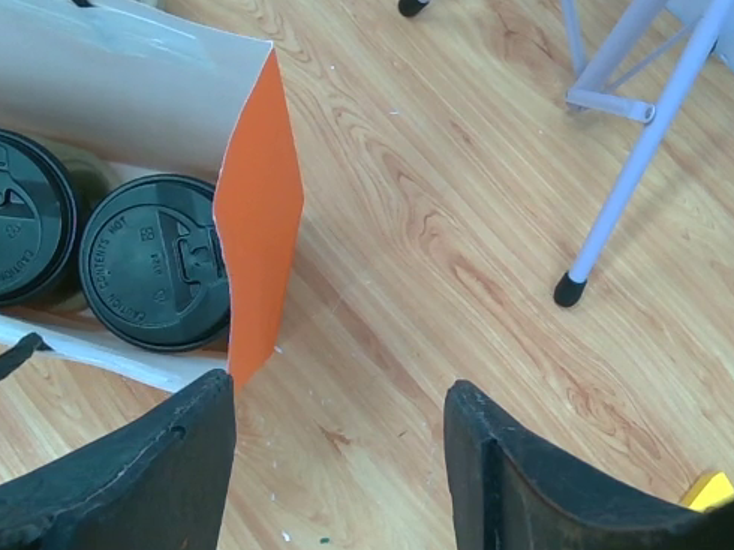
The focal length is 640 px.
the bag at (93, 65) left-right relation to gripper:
left
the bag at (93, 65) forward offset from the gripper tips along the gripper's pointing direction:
18.1 centimetres
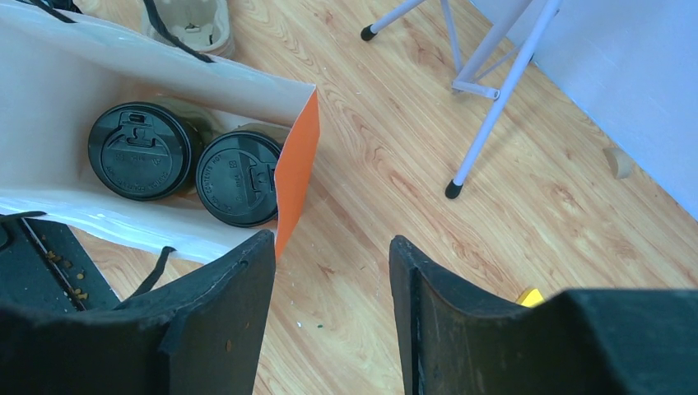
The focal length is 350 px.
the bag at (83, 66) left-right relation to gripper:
left
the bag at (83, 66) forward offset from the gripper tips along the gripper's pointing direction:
18.3 centimetres
